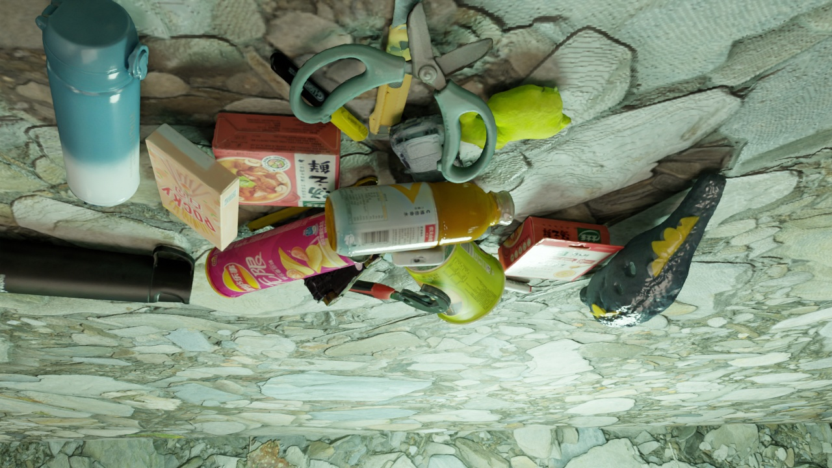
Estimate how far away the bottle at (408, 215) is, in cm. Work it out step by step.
Edges: (326, 225), (513, 202)
Actual size across the line of sight ≈ 19.0 cm
Size in pixels = √((513 − 326)² + (225 − 202)²) = 188 px
Focal length ≈ 600 px
Distance = focal length × actual size ÷ size in pixels = 600 × 19.0 ÷ 188 = 60.6 cm
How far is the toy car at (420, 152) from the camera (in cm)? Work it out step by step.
Edges: (418, 117), (418, 181)
Actual size across the line of sight ≈ 6.2 cm
Size in pixels = 181 − 117 = 64 px
Distance = focal length × actual size ÷ size in pixels = 600 × 6.2 ÷ 64 = 58.1 cm
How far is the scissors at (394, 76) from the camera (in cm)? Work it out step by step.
Edges: (297, 71), (494, 153)
Actual size across the line of sight ≈ 17.6 cm
Size in pixels = √((494 − 297)² + (153 − 71)²) = 213 px
Distance = focal length × actual size ÷ size in pixels = 600 × 17.6 ÷ 213 = 49.6 cm
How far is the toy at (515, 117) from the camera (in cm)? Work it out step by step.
Edges: (460, 128), (562, 105)
Actual size across the line of sight ≈ 9.5 cm
Size in pixels = √((562 − 460)² + (128 − 105)²) = 105 px
Distance = focal length × actual size ÷ size in pixels = 600 × 9.5 ÷ 105 = 54.3 cm
